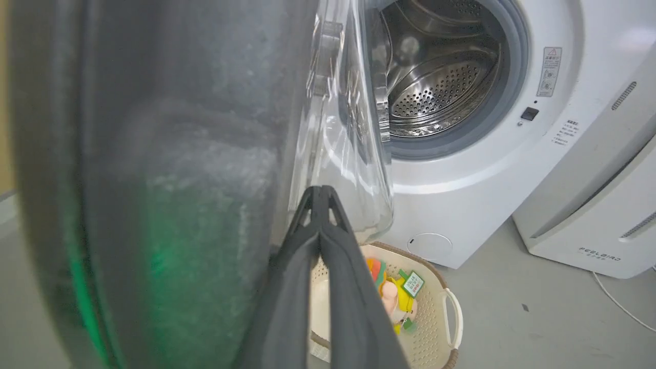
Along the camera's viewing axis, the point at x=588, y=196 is 68 centimetres out.
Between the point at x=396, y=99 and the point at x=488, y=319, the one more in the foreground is the point at x=488, y=319.
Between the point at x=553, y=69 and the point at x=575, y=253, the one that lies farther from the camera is the point at x=575, y=253.
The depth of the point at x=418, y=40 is 73 centimetres.
